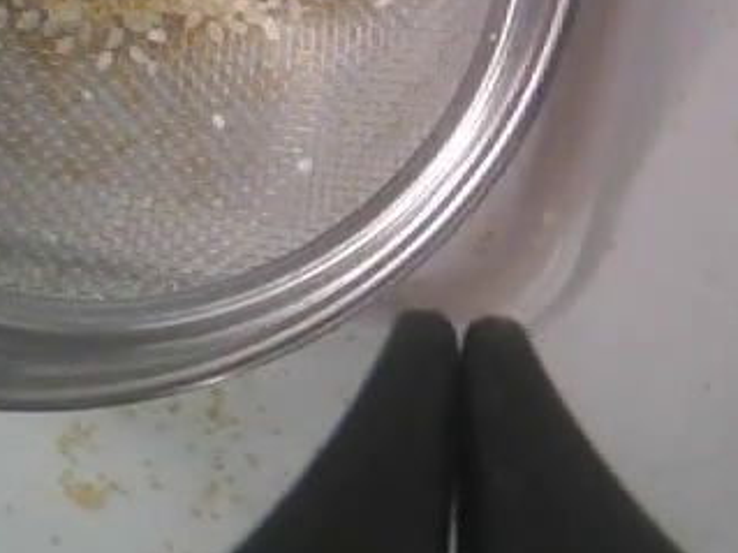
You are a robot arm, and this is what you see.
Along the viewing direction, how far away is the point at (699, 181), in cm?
27.7 centimeters
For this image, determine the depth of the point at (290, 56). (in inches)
10.5 inches
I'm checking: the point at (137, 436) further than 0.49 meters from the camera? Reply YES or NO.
NO
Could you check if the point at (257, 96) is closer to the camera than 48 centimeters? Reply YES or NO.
YES
